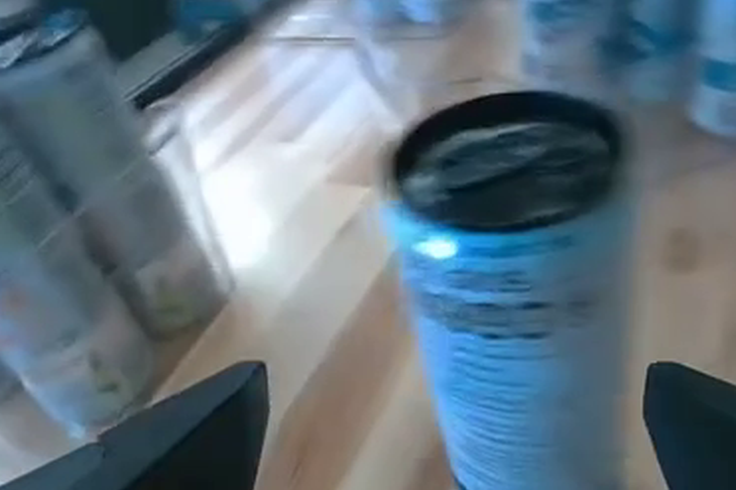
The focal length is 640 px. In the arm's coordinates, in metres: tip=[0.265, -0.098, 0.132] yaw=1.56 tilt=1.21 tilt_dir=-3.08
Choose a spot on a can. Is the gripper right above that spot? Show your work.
Can: pixel (518, 324)
Going straight down, the gripper lands: below the image
Error right in the image ≈ 0.012 m
Error up in the image ≈ 0.030 m
Image right, in the arm's axes = (cos(yaw), sin(yaw)) = (cos(1.56), sin(1.56)) = (0.011, 1.000)
Image up, in the arm's axes = (-sin(yaw), cos(yaw)) = (-1.000, 0.011)
Move = error right × image right + error up × image up = 0.012 × (0.011, 1.000) + 0.030 × (-1.000, 0.011) = (-0.030, 0.012) m
Target = tip + move = (0.265, -0.098) + (-0.030, 0.012) = (0.235, -0.086) m
Length of the move = √((-0.030)² + 0.012²) = 0.032 m
Lined up (within 0.02 m)? 0.032 ≥ 0.02, so no
